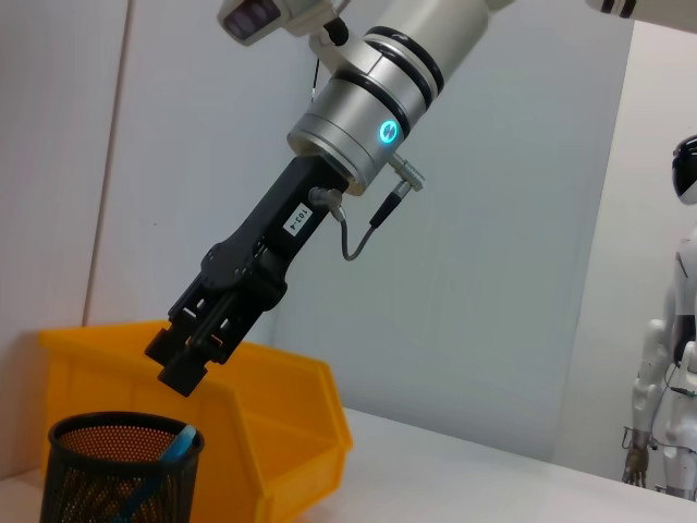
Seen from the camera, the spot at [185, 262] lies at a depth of 69.9 cm.
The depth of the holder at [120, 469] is 33.0 cm.
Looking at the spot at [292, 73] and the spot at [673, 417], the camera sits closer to the spot at [292, 73].
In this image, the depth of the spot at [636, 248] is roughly 218.0 cm.
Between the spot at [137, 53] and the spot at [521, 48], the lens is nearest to the spot at [137, 53].
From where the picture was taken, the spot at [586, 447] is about 224.3 cm away.
